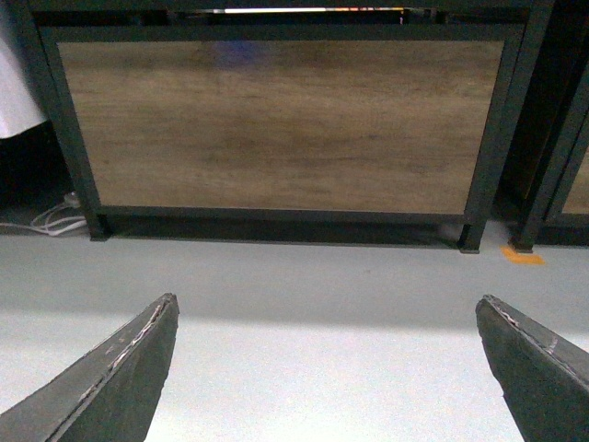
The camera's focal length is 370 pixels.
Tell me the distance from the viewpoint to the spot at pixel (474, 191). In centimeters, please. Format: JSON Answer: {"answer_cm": 90.6}
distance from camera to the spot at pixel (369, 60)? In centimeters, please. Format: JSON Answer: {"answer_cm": 76.5}
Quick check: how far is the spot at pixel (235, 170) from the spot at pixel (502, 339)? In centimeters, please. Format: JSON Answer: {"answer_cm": 87.0}
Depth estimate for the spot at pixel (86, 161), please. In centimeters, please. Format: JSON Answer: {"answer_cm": 93.8}
